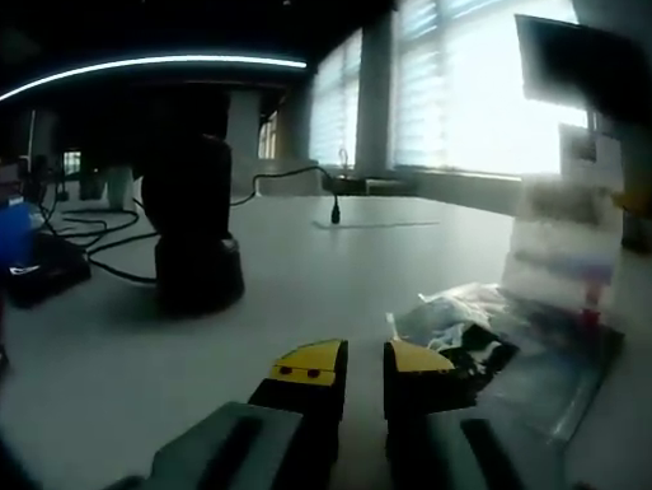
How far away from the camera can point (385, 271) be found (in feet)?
1.164

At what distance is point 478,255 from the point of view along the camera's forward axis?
0.398 meters

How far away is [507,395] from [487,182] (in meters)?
1.653

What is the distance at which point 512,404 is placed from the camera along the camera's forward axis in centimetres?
10.1

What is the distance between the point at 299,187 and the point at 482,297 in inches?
43.05

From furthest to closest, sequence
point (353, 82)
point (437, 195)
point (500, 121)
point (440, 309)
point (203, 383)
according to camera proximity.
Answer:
point (353, 82) > point (437, 195) > point (500, 121) > point (440, 309) > point (203, 383)

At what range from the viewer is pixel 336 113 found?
346.8 centimetres

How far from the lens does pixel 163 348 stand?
0.179 meters

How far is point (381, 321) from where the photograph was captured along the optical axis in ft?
0.741

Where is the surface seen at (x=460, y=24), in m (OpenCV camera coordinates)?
(0.931, -1.609, 1.269)

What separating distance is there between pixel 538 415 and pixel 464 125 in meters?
1.886

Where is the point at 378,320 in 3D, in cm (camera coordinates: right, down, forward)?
(4.5, 6.7, 22.8)

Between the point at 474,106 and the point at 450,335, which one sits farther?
the point at 474,106

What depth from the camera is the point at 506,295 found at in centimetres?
20.3

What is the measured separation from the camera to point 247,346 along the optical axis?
193mm

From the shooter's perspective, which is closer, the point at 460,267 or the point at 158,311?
the point at 158,311

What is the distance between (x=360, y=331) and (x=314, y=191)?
1.080 metres

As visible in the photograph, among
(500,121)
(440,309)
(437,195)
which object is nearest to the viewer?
(440,309)

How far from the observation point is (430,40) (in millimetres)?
1603

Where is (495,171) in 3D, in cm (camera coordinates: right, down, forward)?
(102.2, -44.5, 135.3)

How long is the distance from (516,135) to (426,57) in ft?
3.659

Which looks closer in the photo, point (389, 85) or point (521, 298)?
point (521, 298)

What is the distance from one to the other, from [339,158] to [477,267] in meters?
3.372
